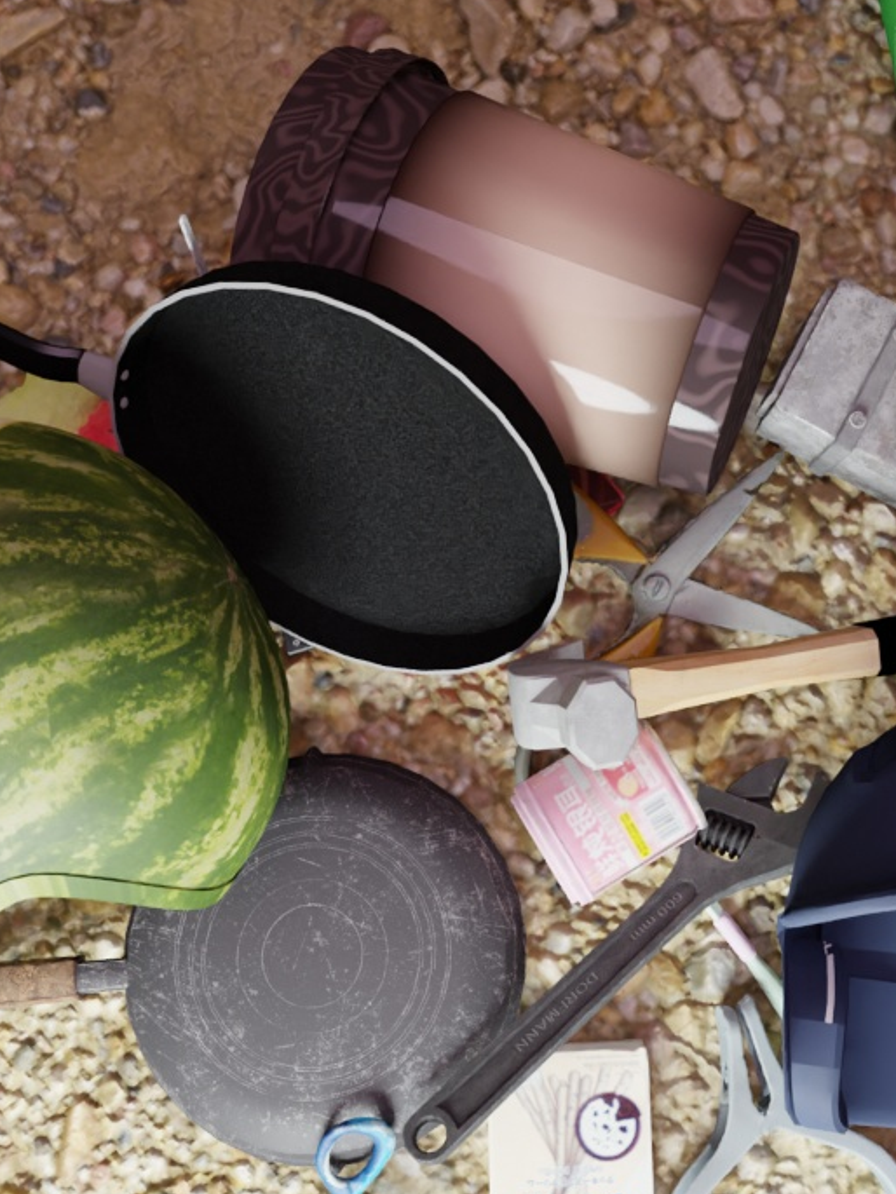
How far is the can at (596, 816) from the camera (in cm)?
78.3
